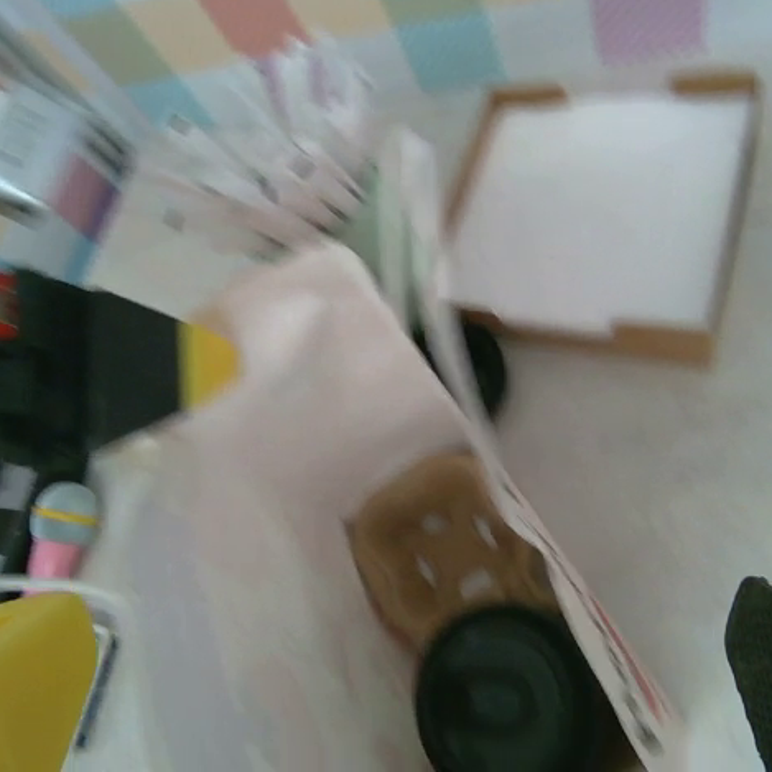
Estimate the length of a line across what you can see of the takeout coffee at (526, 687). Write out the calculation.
Physical size ≈ 7.7 cm
Opposite edges: (417, 687), (591, 687)
Size in the image = 591 - 417 = 174 px
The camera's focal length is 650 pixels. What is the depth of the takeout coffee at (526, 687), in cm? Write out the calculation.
Depth = focal length * physical size / size in the image = 650 * 7.7 / 174 = 28.8 cm
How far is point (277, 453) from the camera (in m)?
0.33
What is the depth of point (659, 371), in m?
0.45
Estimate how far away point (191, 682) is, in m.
0.23
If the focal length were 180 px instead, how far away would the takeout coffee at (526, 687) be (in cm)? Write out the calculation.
Depth = focal length * physical size / size in the image = 180 * 7.7 / 174 = 8.0 cm
